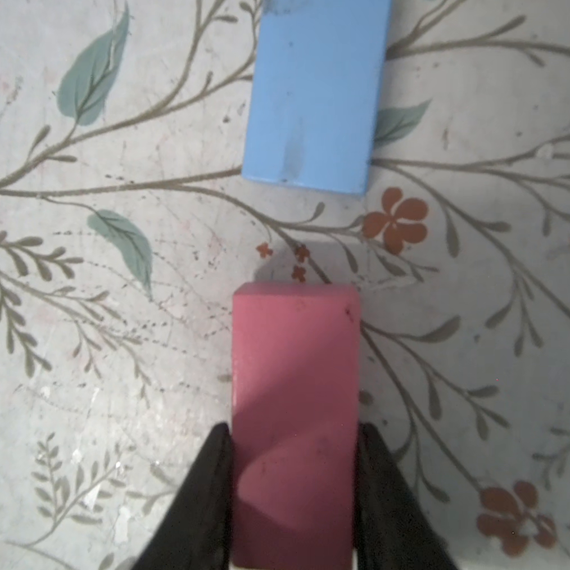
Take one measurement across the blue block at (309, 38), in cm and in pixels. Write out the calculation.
Actual span ≈ 2.8 cm
Endpoints: (259, 32), (385, 48)
Span in the image = √((385 - 259)² + (48 - 32)²) = 127 px
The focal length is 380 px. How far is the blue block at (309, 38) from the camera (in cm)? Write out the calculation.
Distance = focal length · actual span / span in the image = 380 · 2.8 / 127 = 8.4 cm
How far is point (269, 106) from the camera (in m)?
0.085
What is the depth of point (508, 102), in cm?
9.3
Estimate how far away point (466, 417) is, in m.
0.096
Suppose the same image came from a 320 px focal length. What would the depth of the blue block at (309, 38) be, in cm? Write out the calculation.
Distance = focal length · actual span / span in the image = 320 · 2.8 / 127 = 7.1 cm
